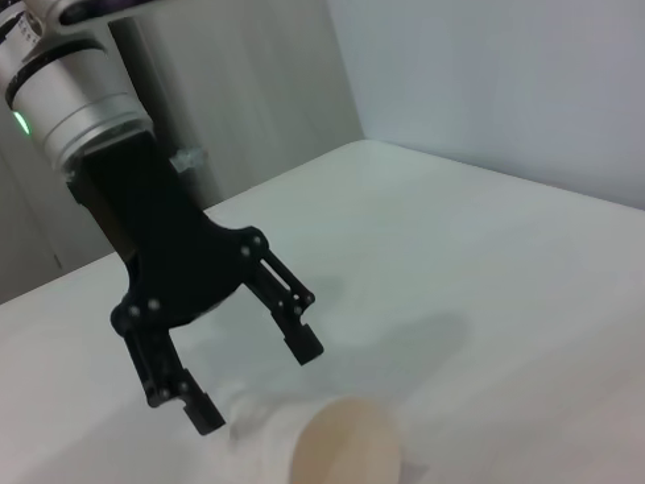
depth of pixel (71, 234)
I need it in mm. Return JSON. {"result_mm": 2178}
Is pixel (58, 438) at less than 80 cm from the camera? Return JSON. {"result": true}
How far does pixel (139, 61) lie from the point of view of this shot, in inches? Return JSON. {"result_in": 85.9}
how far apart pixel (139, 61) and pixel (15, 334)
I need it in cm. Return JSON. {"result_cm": 160.3}
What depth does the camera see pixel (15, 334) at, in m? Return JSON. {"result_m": 0.704}
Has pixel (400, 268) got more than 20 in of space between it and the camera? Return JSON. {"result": true}
